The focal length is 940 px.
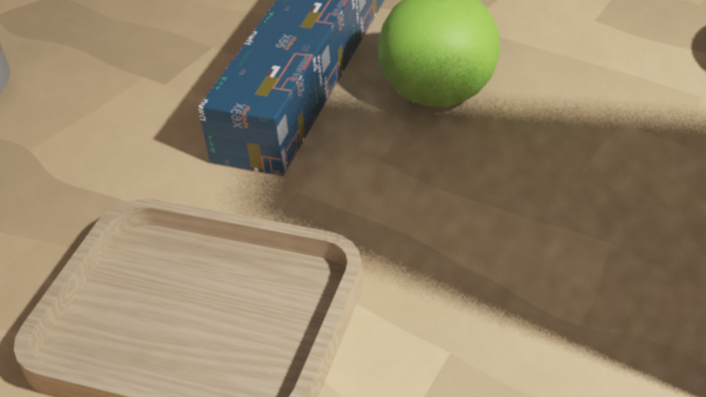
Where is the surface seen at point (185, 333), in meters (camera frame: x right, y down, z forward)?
(-0.079, 0.064, 0.441)

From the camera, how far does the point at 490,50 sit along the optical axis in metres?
0.530

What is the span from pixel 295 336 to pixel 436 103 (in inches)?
6.96

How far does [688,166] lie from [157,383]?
301mm

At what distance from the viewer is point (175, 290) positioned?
0.461m

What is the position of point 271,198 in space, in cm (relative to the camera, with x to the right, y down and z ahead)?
(-4.5, 0.0, 51.2)

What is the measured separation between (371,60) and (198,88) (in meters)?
0.111

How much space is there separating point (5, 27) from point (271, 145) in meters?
0.267

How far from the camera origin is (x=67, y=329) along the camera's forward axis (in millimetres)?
447

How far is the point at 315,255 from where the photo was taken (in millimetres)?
472

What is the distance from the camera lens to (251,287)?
460 millimetres

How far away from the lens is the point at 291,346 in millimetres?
431

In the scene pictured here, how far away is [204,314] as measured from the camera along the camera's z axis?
449mm

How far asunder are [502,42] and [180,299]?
281 mm

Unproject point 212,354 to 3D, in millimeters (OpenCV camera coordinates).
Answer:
(-65, 72, 431)

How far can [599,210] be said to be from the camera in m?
0.490

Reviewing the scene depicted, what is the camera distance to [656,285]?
0.450m
